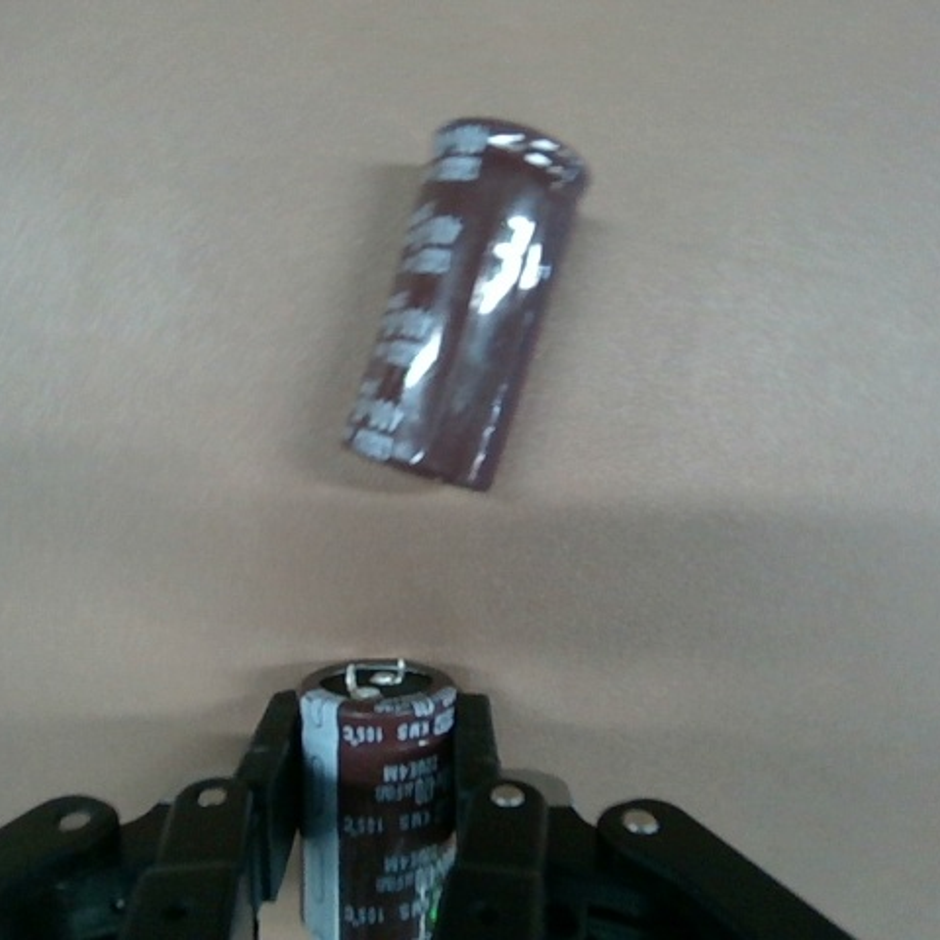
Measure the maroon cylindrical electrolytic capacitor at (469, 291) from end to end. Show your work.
Real size ≈ 6.0 cm
Edge pixels: (413, 470), (522, 127)
Size in pixels = √((522 − 413)² + (470 − 127)²) = 360 px
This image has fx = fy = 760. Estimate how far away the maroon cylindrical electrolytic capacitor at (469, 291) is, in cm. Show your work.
Depth = focal length × real size / size in pixels = 760 × 6.0 / 360 = 12.7 cm
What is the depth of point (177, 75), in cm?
14.8
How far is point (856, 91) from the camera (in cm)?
16.0
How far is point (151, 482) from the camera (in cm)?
15.3
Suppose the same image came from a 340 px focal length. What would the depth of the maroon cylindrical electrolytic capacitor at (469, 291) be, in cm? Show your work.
Depth = focal length × real size / size in pixels = 340 × 6.0 / 360 = 5.7 cm
